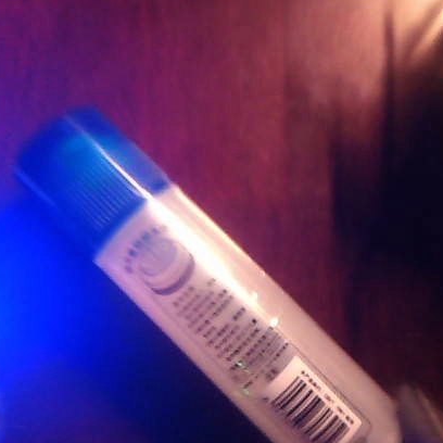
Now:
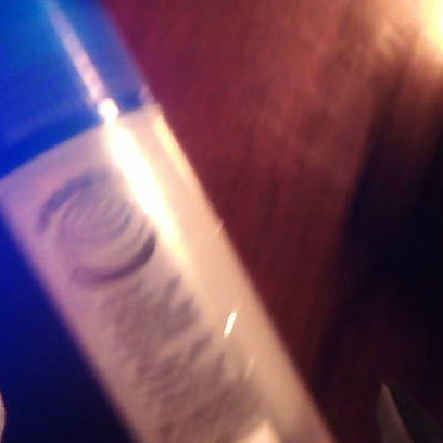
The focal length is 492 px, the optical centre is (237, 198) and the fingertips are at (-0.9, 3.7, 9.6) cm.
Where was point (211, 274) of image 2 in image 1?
[235, 272]
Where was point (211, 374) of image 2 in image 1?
[250, 329]
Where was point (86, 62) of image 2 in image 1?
[127, 172]
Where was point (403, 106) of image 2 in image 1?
[347, 131]
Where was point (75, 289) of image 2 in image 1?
[155, 300]
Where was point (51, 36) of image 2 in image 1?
[105, 164]
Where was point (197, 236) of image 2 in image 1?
[220, 252]
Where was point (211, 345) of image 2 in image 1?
[245, 312]
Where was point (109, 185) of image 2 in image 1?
[159, 235]
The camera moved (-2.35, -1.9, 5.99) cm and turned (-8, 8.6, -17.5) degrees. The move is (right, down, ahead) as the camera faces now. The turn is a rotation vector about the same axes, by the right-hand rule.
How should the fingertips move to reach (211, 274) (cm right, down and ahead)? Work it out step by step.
In image 1: (235, 272)
Lens distortion: small
Without the rotation = (235, 272) rotated by (8, -8.6, 17.5) degrees = (150, 189)
Disparity in y = 189 - 274 = -85 px
Pixels from centre = 189 - 198 = -9 px
Depth = (focal length * move down - pixels from centre * move ahead) / disparity = (492 * (-1.9) - (-9) * 5.99) / (-85) = (-934.8 - (-53.91)) / (-85) = -880.89 / (-85) = 10.4 cm
Right of the camera = (x - centre x) * depth / focal length = (211 - 237) * 10.4 / 492 = -0.5 cm
Down from the camera = (y - centre y) * depth / focal length = (274 - 198) * 10.4 / 492 = 1.6 cm
From the fingertips = (right, down, depth) - fingertips = (-0.5, 1.6, 10.4) - (-0.9, 3.7, 9.6) = (0.4, -2.1, 0.8) cm
If I closed now, would that point be between the fingertips? no
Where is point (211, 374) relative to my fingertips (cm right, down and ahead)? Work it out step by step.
In image 1: (250, 329)
Lens distortion: small
Without the rotation = (250, 329) rotated by (8, -8.6, 17.5) degrees = (148, 246)
Disparity in y = 246 - 374 = -128 px
Pixels from centre = 246 - 198 = 48 px
Depth = (focal length * move down - pixels from centre * move ahead) / disparity = (492 * (-1.9) - 48 * 5.99) / (-128) = (-934.8 - 287.52) / (-128) = -1222.32 / (-128) = 9.5 cm
Right of the camera = (x - centre x) * depth / focal length = (211 - 237) * 9.5 / 492 = -0.5 cm
Down from the camera = (y - centre y) * depth / focal length = (374 - 198) * 9.5 / 492 = 3.4 cm
From the fingertips = (right, down, depth) - fingertips = (-0.5, 3.4, 9.5) - (-0.9, 3.7, 9.6) = (0.4, -0.3, -0.1) cm
If I closed now, would that point be between the fingertips? yes
